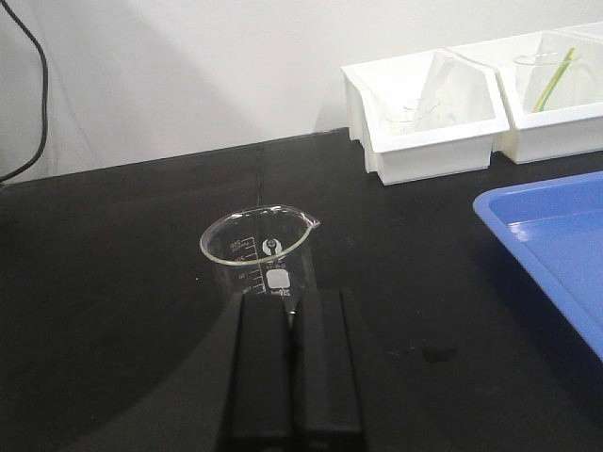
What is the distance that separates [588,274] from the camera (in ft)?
1.20

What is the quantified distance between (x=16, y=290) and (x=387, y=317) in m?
0.38

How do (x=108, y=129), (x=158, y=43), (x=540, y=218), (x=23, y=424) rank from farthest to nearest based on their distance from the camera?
(x=108, y=129) → (x=158, y=43) → (x=540, y=218) → (x=23, y=424)

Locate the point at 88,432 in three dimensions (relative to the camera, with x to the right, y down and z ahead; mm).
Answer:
(-135, 150, 308)

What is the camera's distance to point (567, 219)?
43.6 centimetres

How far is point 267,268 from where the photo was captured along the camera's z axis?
0.29 meters

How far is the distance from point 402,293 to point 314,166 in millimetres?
314

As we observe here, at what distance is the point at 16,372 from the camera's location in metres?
0.37

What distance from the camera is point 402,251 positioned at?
43.6 centimetres

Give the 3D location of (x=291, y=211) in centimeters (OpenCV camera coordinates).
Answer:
(0.0, 0.4, 34.3)

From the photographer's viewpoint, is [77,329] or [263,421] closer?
[263,421]

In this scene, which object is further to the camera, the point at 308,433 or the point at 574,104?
the point at 574,104

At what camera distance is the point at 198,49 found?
74.3 centimetres

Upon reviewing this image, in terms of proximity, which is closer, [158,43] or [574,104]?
[574,104]

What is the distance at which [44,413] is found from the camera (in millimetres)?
329

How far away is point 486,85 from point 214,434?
0.56 metres

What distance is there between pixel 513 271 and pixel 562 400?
129mm

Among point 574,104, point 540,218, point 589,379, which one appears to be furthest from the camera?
point 574,104

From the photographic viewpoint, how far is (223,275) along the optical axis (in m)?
0.29

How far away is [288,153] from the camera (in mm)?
731

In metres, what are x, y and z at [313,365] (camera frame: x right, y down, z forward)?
(0.004, 0.029, 0.083)

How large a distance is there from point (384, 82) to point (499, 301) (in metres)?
0.44

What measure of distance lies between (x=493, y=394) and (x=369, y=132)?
31.9 cm
